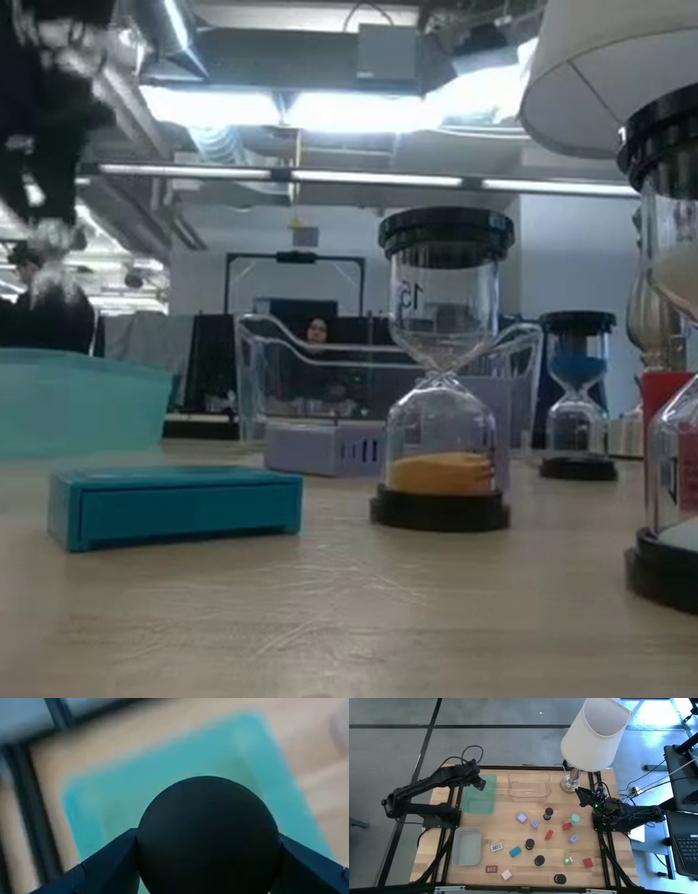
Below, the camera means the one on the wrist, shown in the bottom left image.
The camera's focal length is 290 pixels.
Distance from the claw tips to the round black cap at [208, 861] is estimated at 2.4 centimeters.
